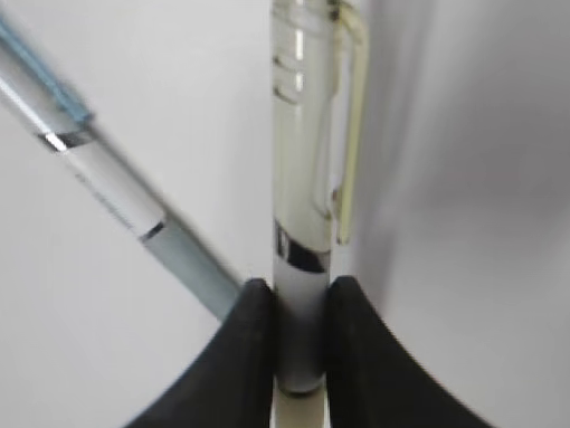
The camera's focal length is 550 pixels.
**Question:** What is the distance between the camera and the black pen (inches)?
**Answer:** I can't spot any black pen.

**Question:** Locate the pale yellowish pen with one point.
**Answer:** (x=305, y=171)

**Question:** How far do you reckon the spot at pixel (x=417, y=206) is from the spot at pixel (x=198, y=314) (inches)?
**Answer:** 3 inches

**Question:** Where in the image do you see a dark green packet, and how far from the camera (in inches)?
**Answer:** The camera can't see the dark green packet from here.

